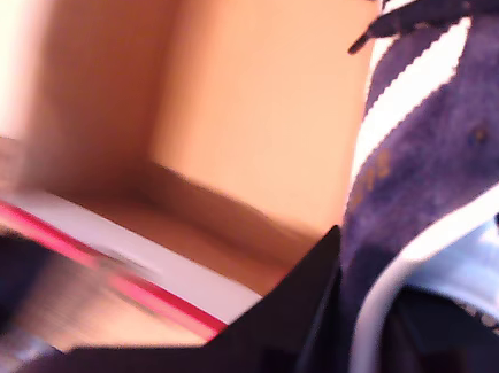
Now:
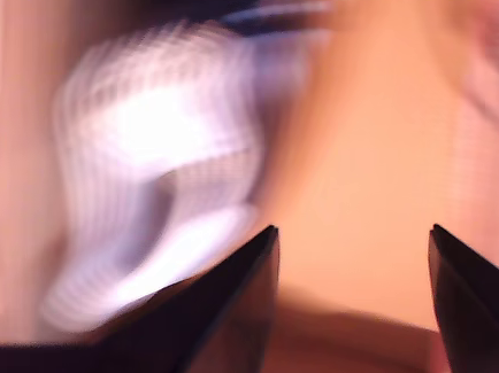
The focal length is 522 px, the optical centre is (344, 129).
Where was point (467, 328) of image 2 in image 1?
on the gripper
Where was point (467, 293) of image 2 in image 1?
on the gripper
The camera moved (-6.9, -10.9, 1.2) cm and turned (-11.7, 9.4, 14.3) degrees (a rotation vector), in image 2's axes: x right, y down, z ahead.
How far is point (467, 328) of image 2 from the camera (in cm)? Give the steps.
Same point in image 1: it moves with the camera, so can't triangulate
Depth ~ 10.2 cm
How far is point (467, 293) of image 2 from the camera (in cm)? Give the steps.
Same point in image 1: it moves with the camera, so can't triangulate
Depth ~ 10.0 cm
